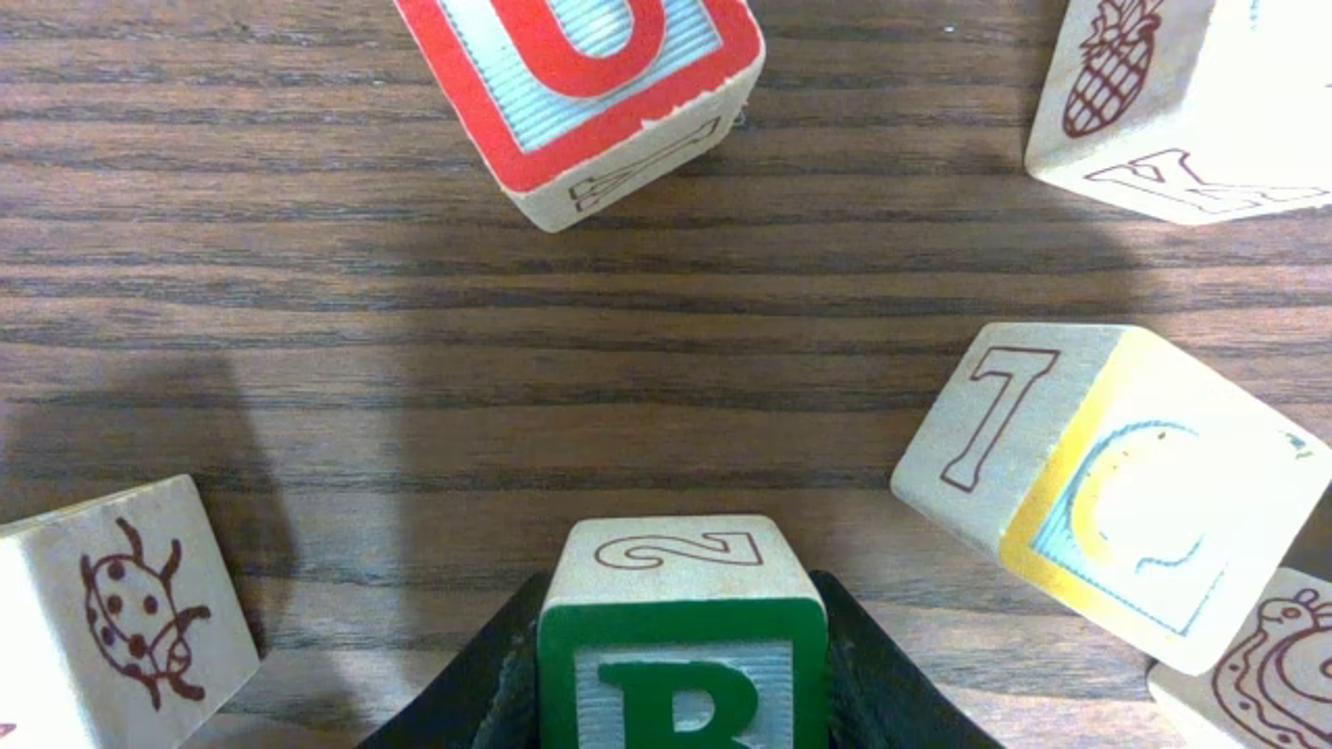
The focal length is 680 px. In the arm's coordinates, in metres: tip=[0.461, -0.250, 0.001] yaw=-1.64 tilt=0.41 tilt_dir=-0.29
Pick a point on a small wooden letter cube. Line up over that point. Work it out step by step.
Small wooden letter cube: at (127, 646)
Going straight down, the gripper lands at: (664, 614)
Offset right in the picture ≈ -0.060 m
Offset up in the picture ≈ 0.004 m
Picture right, in the arm's axes = (cos(yaw), sin(yaw)) = (cos(-1.64), sin(-1.64)) = (-0.069, -0.998)
Picture up, in the arm's axes = (-sin(yaw), cos(yaw)) = (0.998, -0.069)
Move = offset right × picture right + offset up × picture up = -0.060 × (-0.069, -0.998) + 0.004 × (0.998, -0.069) = (0.008, 0.060) m
New position = tip + move = (0.461, -0.250) + (0.008, 0.060) = (0.469, -0.190) m
Length of the move = √(0.008² + 0.060²) = 0.061 m
Already lined up (within 0.02 m)? 0.061 ≥ 0.02, so no
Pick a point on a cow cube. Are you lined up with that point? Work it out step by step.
Cow cube: at (1187, 100)
Going straight down, the gripper lands at: (664, 614)
Offset right in the picture ≈ 0.053 m
Offset up in the picture ≈ 0.064 m
Picture right, in the arm's axes = (cos(yaw), sin(yaw)) = (cos(-1.64), sin(-1.64)) = (-0.069, -0.998)
Picture up, in the arm's axes = (-sin(yaw), cos(yaw)) = (0.998, -0.069)
Move = offset right × picture right + offset up × picture up = 0.053 × (-0.069, -0.998) + 0.064 × (0.998, -0.069) = (0.060, -0.057) m
New position = tip + move = (0.461, -0.250) + (0.060, -0.057) = (0.521, -0.307) m
Length of the move = √(0.060² + (-0.057)²) = 0.083 m
Lined up (within 0.02 m)? 0.083 ≥ 0.02, so no
